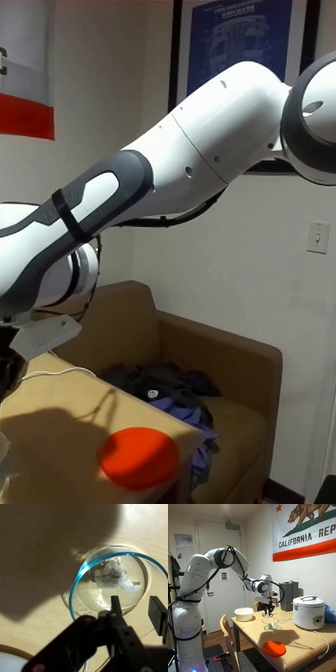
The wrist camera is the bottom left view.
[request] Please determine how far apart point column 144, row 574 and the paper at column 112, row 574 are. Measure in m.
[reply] around 0.081 metres
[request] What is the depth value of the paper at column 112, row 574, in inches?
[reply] around 9.9 inches
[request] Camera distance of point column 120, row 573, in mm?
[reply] around 254 millimetres
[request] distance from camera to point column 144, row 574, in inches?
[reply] around 11.8 inches
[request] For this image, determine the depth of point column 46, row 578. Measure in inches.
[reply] around 12.0 inches
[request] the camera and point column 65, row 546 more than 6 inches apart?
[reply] yes
